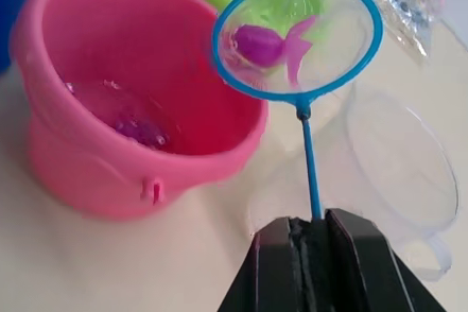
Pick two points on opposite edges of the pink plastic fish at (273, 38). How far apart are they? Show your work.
Actual size: about 3.3 cm
Endpoints: (241, 26), (307, 51)
Size in pixels = sqrt((307 - 241)^2 + (51 - 26)^2) = 71 px
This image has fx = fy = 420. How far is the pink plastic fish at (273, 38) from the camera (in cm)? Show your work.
Distance = focal length * actual size / size in pixels = 420 * 3.3 / 71 = 19.5 cm
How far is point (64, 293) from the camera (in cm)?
18.7
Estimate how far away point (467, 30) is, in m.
0.731
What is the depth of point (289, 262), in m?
0.069
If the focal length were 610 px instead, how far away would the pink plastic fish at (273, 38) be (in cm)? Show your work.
Distance = focal length * actual size / size in pixels = 610 * 3.3 / 71 = 28.4 cm
